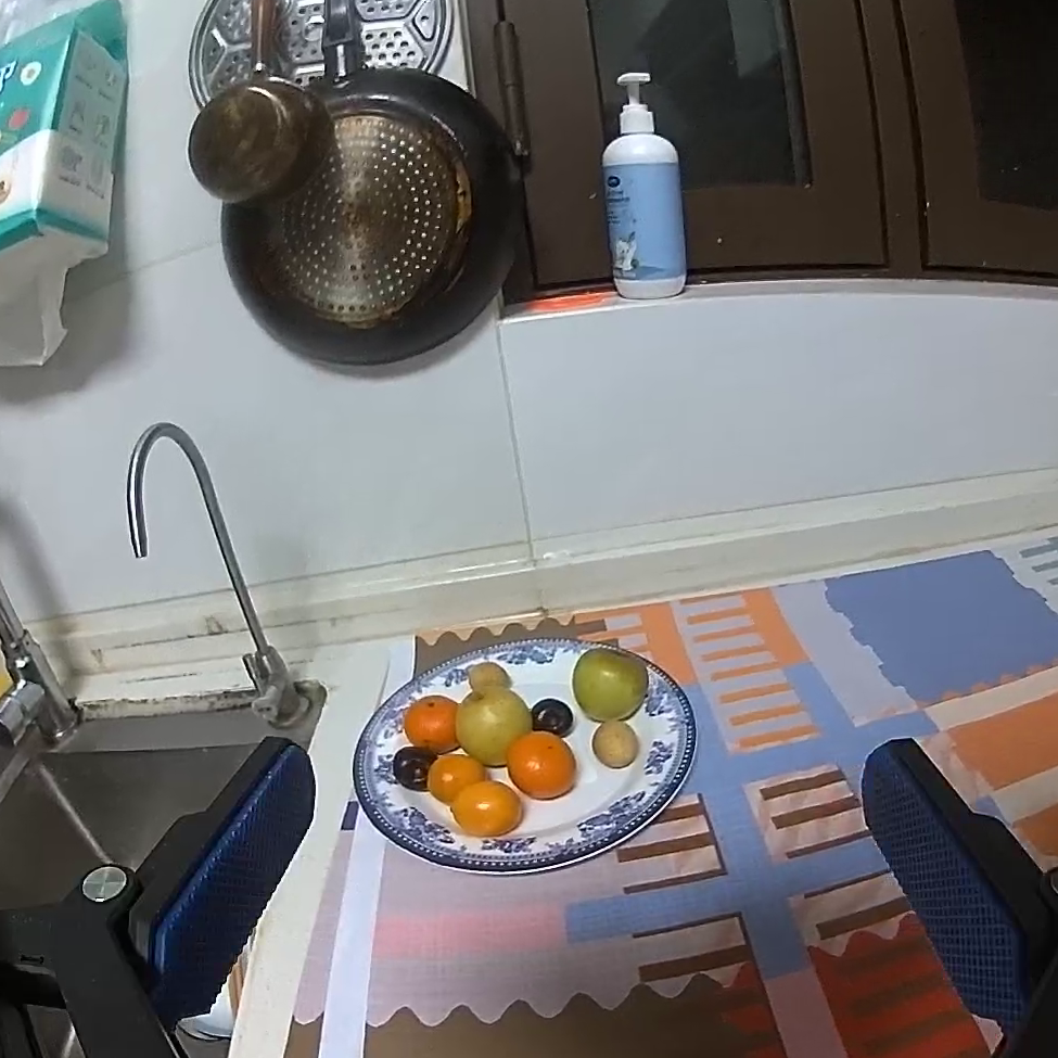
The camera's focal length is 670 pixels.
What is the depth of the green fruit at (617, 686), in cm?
42.0
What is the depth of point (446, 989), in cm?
26.3
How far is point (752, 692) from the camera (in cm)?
44.4
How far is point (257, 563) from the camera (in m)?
0.539
